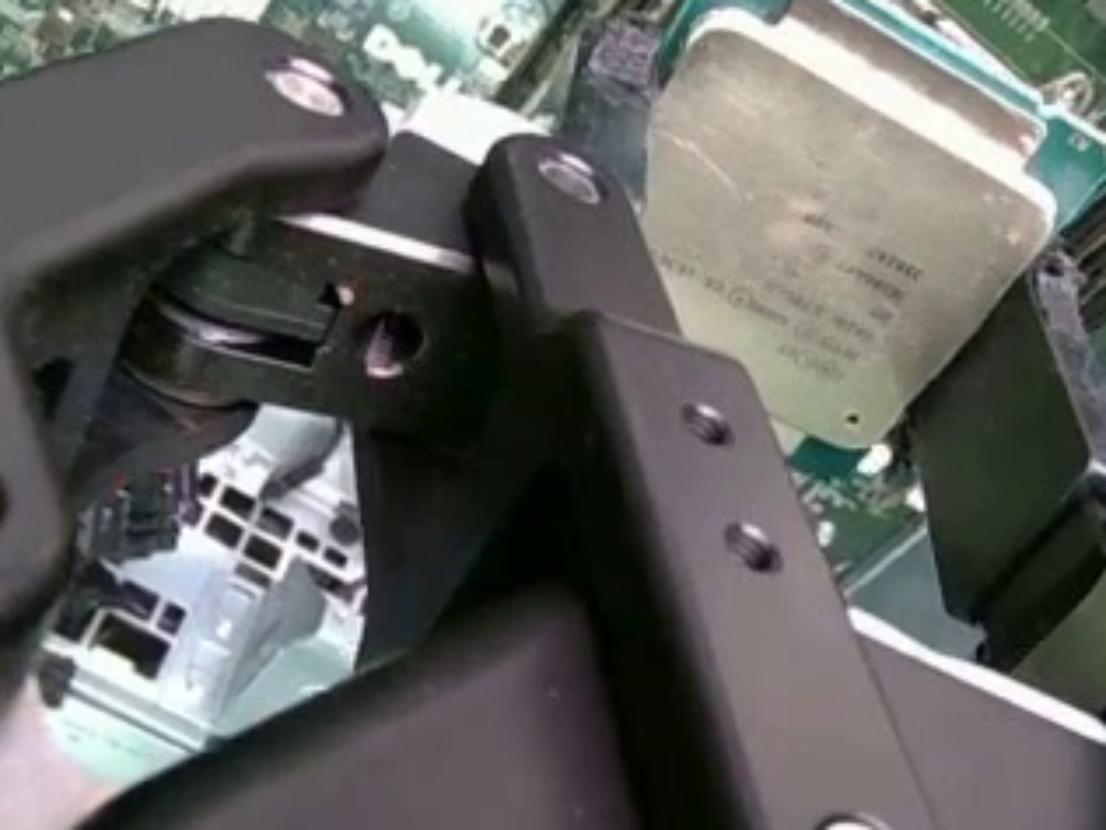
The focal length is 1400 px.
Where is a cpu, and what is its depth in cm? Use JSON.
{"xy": [859, 194], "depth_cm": 14.2}
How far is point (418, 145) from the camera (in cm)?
12.0
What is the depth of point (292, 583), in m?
0.39
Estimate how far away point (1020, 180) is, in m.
0.14
